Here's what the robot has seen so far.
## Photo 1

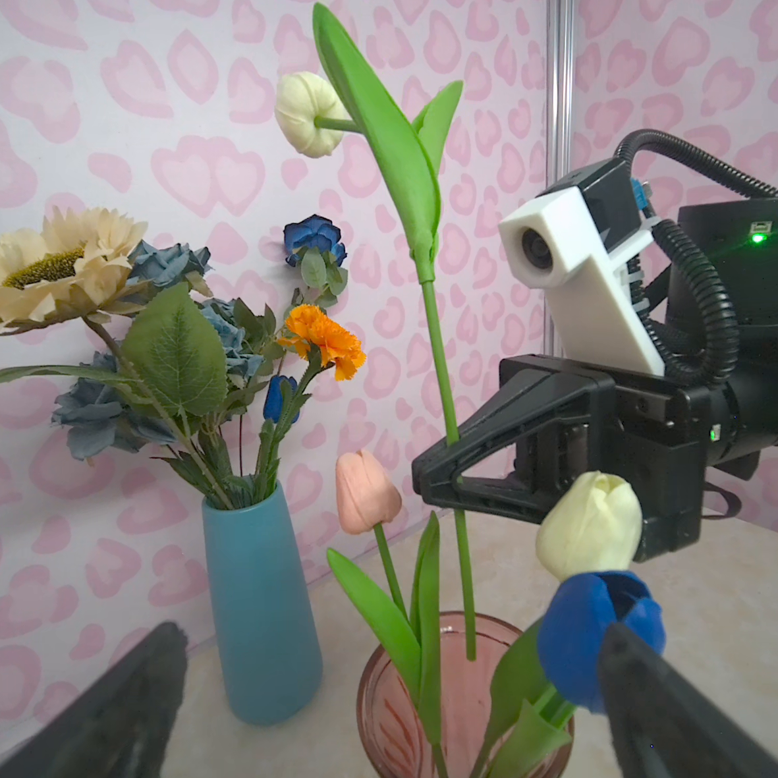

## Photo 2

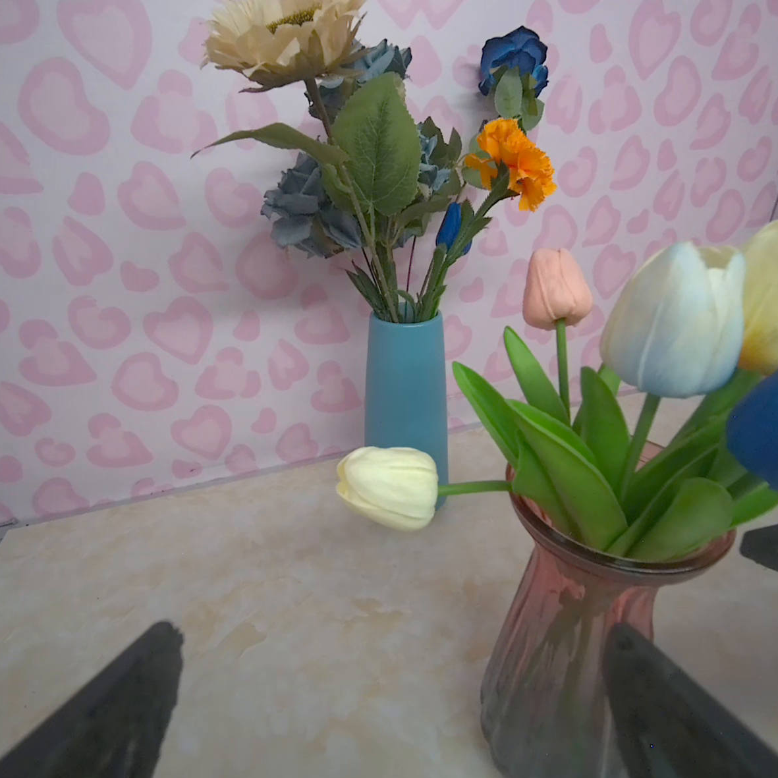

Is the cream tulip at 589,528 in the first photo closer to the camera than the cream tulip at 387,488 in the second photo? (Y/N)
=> Y
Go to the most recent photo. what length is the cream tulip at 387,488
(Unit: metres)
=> 0.052 m
